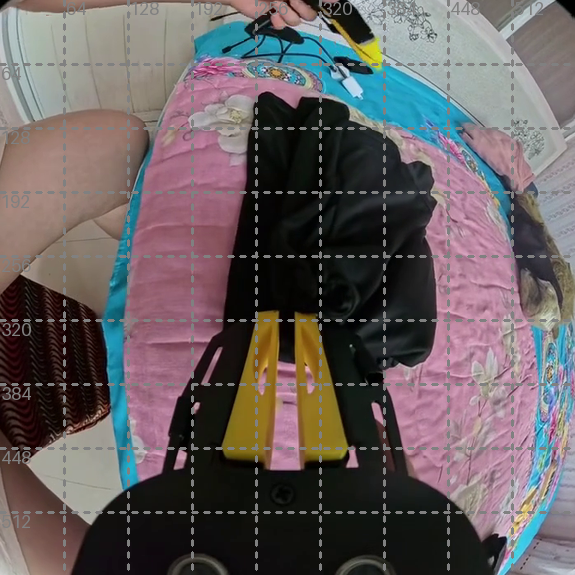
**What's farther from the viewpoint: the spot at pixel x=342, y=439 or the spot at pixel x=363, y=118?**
spot at pixel x=363, y=118

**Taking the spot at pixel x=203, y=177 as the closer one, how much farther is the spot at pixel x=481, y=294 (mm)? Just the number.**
114

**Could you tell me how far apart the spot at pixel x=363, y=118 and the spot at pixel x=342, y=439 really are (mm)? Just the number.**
602

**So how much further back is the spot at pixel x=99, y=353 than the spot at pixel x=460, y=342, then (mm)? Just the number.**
290

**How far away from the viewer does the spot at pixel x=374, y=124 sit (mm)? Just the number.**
459

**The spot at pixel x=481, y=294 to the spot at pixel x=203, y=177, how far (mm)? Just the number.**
552

